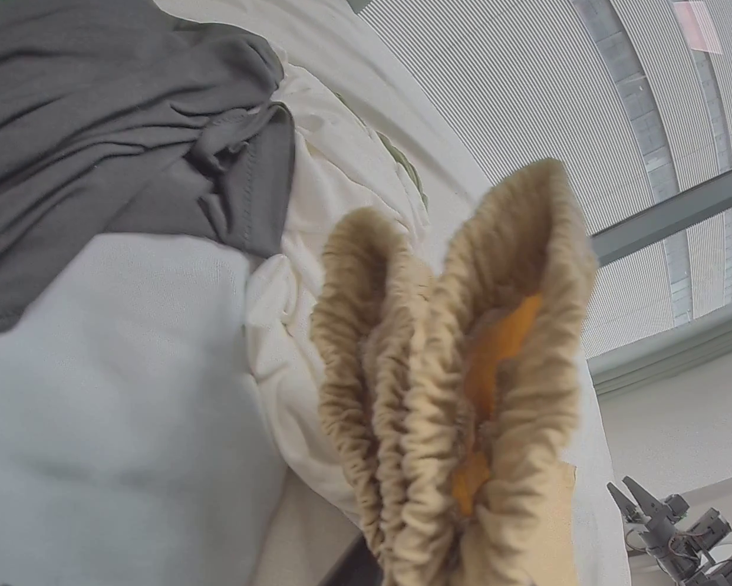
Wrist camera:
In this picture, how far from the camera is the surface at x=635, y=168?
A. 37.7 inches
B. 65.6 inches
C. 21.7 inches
A. 37.7 inches
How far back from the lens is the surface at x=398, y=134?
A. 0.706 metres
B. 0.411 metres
B. 0.411 metres
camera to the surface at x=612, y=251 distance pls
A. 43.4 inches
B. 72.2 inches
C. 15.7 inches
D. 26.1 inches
A. 43.4 inches
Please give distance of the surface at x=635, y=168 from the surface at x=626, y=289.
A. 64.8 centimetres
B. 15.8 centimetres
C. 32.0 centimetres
A. 64.8 centimetres
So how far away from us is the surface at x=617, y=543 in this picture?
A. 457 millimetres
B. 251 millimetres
A. 457 millimetres
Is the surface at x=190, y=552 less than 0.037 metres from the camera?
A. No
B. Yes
A. No
